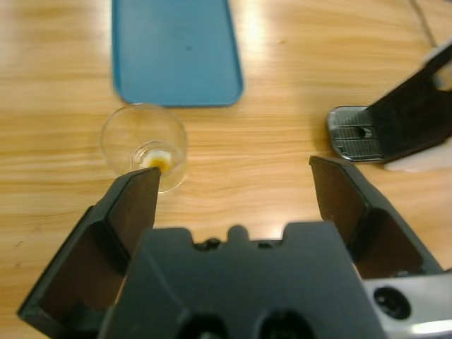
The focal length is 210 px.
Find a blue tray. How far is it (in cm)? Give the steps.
Position in the image: (176, 56)
Opposite edges: (112, 53), (237, 53)
Apparent span = 237 - 112 = 125 px
Actual span: about 17.0 cm
Depth = focal length * actual span / apparent span = 210 * 17.0 / 125 = 28.6 cm
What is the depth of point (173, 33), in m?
0.302
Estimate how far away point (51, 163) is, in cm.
23.6
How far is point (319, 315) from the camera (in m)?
0.040
